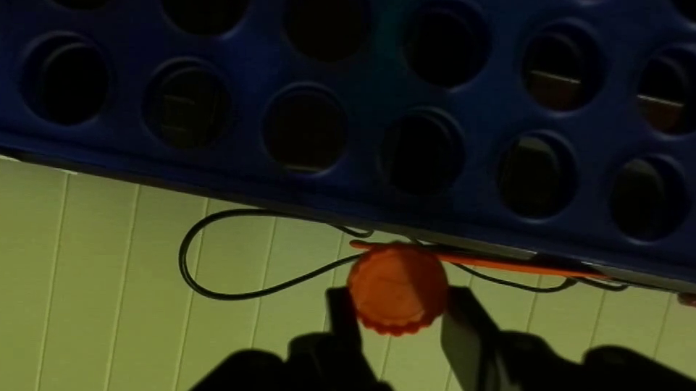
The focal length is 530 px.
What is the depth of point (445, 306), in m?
0.160
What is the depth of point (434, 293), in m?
0.155
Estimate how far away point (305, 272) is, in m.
0.643
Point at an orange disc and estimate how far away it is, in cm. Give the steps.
Pixel: (397, 279)
Edge pixels: (354, 305), (444, 271)
Apparent size = √((444 - 354)² + (305 - 271)²) = 96 px
Actual size ≈ 2.9 cm
Depth = focal length × actual size / apparent size = 530 × 2.9 / 96 = 16.0 cm
